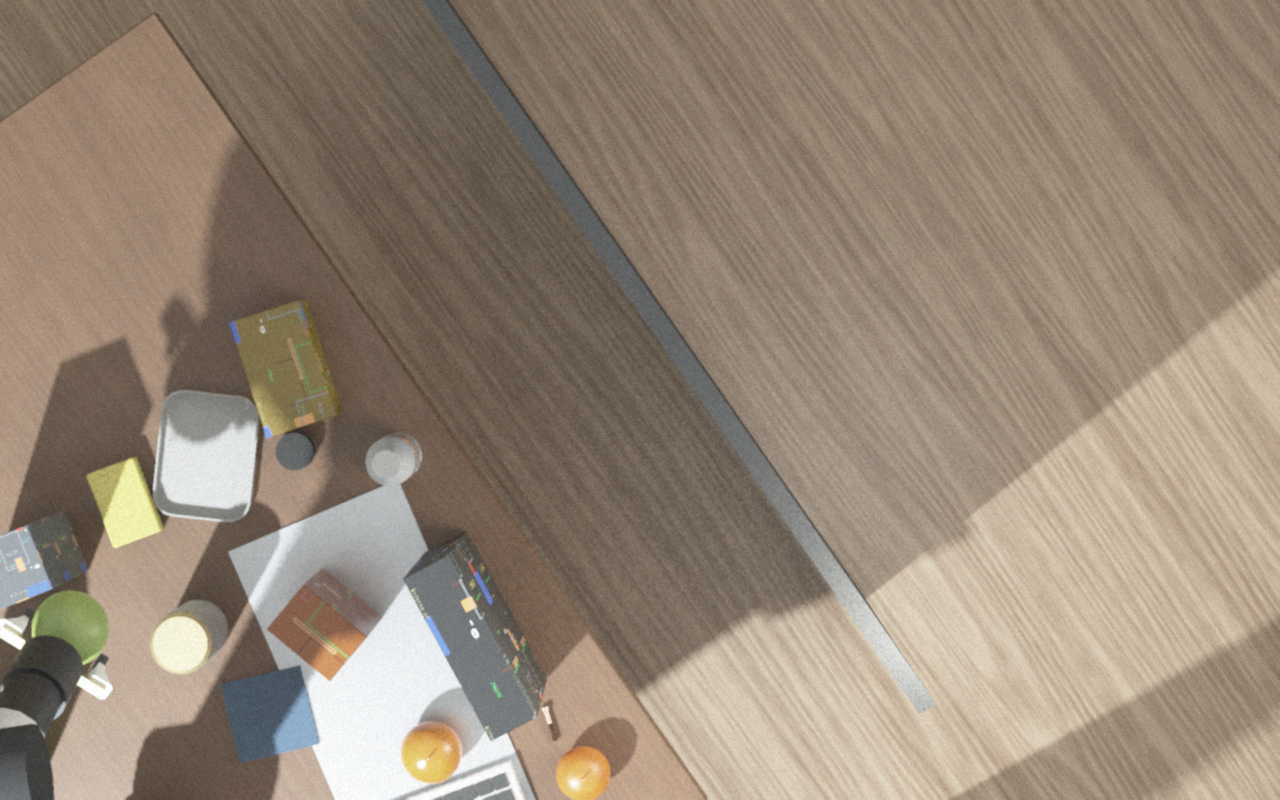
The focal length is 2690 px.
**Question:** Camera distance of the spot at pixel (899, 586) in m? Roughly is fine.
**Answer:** 3.7 metres

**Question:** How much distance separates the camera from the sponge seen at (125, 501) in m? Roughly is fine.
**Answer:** 3.0 metres

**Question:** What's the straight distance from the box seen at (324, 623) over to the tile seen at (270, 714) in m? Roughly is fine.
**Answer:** 0.2 metres

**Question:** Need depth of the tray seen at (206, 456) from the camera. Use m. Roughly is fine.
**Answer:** 3.0 metres

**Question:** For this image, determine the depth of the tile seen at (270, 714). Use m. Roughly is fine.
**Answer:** 3.0 metres

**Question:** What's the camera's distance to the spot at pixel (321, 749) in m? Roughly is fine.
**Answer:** 3.0 metres

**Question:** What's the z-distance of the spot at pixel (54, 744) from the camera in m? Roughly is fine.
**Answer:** 3.0 metres

